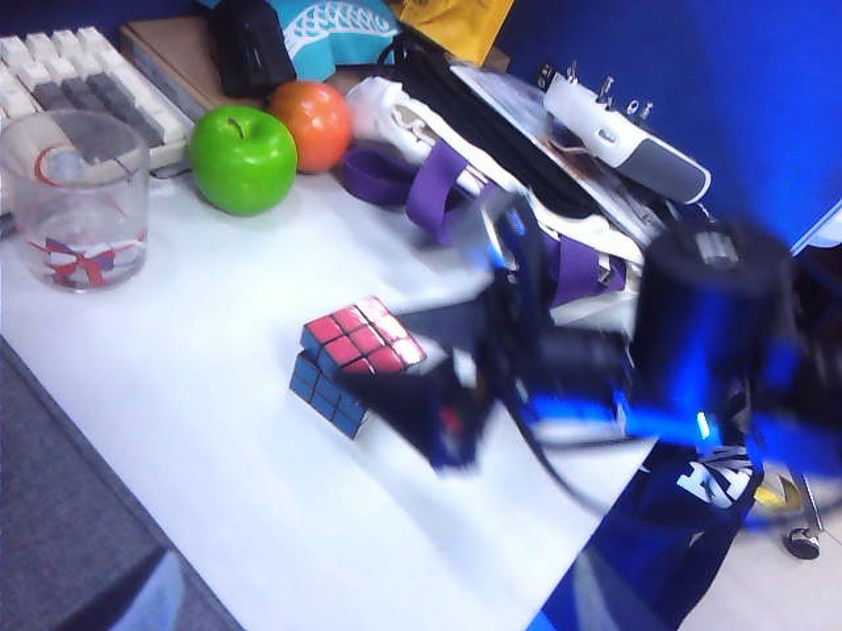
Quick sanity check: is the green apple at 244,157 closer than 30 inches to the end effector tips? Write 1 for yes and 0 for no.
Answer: 1
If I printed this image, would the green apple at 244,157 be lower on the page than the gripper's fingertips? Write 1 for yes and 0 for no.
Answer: 0
